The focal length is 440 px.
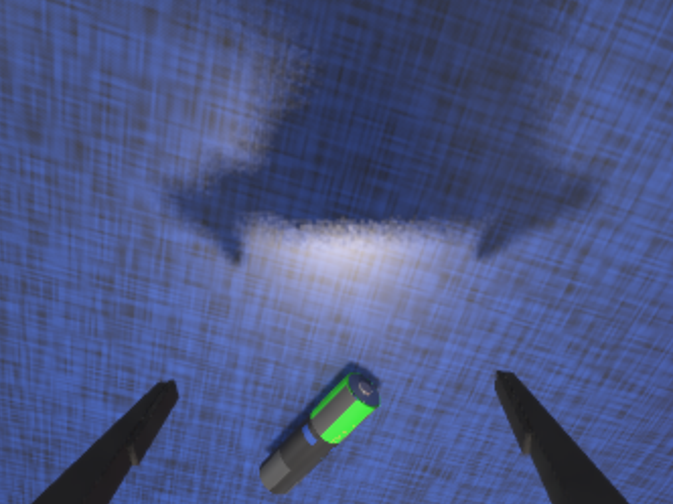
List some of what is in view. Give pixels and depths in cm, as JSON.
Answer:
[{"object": "battery", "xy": [319, 434], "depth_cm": 17.7}]

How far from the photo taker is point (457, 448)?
196 mm

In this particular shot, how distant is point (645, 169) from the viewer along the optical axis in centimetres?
14.8

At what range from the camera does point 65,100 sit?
157 mm

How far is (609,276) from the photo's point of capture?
0.532 feet

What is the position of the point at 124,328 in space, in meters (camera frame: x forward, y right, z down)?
(0.187, -0.087, 0.033)

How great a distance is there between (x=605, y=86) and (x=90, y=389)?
234 mm

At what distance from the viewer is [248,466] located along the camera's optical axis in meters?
0.209

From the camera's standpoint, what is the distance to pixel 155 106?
0.510 feet

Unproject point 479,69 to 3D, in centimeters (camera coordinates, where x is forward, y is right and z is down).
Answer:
(14.3, 4.6, -5.7)

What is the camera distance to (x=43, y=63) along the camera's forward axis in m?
0.154

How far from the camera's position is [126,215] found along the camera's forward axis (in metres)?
0.170
